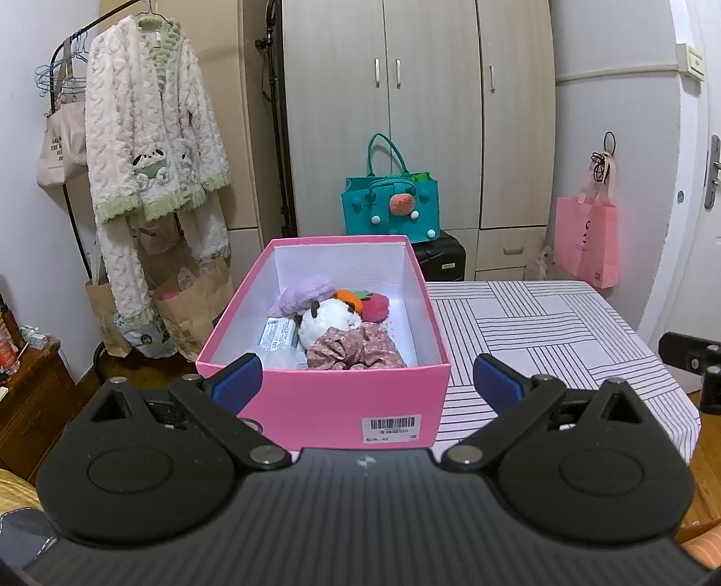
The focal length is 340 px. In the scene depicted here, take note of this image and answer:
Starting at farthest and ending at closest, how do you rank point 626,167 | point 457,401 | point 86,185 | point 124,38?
point 86,185, point 626,167, point 124,38, point 457,401

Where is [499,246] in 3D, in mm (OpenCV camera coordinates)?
(562, -130, 1313)

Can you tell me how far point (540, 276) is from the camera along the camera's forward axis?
49.84 inches

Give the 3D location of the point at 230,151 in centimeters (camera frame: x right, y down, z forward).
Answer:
(-50.3, -48.0, 114.1)

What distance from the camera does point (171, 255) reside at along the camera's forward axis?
49.27 inches

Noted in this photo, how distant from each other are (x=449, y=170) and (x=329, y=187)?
0.439 m

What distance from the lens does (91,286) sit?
1.014 m

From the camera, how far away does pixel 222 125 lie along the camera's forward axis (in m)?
1.091

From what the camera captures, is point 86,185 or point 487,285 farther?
point 86,185

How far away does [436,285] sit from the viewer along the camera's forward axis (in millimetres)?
573

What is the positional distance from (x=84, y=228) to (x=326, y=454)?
154.3cm

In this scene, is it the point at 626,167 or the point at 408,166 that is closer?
the point at 626,167

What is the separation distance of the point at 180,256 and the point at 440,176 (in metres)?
1.079

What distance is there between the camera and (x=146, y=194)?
76.2cm

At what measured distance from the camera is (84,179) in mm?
1003

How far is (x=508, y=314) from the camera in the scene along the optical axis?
0.481 metres

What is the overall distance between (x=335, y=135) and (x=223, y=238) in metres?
0.587
